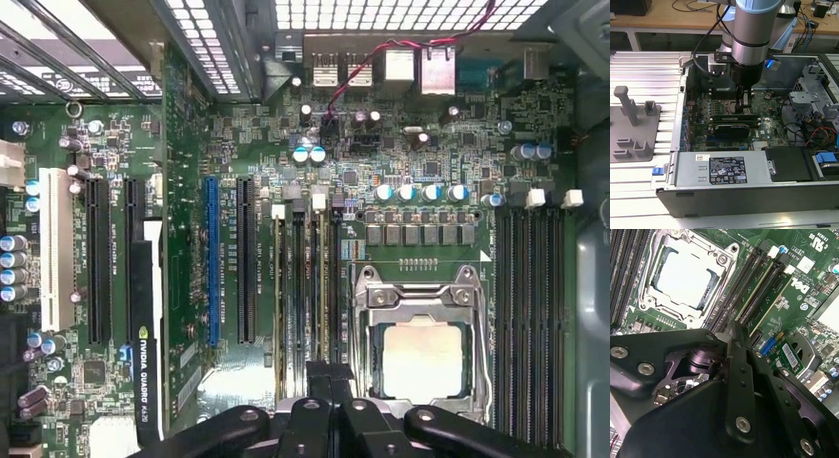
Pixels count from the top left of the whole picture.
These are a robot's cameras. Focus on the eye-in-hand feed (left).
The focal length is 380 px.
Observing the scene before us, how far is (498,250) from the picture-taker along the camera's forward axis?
21.2 cm

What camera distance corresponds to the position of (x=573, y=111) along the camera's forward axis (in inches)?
8.37

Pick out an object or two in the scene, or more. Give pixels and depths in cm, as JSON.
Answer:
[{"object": "CPU socket", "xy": [420, 353], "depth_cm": 20.5}]

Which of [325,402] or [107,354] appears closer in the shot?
[325,402]

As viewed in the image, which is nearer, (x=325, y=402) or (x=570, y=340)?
(x=325, y=402)

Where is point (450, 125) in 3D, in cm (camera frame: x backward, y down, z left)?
(-21.2, -6.1, -8.3)

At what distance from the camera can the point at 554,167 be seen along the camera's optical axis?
0.212m

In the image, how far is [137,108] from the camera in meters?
0.209

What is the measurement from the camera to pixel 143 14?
0.402 ft

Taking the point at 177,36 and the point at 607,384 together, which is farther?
the point at 607,384

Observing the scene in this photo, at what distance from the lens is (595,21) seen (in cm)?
14.8

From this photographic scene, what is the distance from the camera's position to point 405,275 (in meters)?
0.212

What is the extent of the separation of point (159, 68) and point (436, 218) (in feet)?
0.512

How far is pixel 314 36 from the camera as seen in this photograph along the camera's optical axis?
0.174 metres

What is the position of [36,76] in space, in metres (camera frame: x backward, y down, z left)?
(-0.176, -0.074, 0.126)

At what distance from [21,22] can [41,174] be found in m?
0.084

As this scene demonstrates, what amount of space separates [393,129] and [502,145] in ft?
0.207

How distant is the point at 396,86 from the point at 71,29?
14.2 centimetres
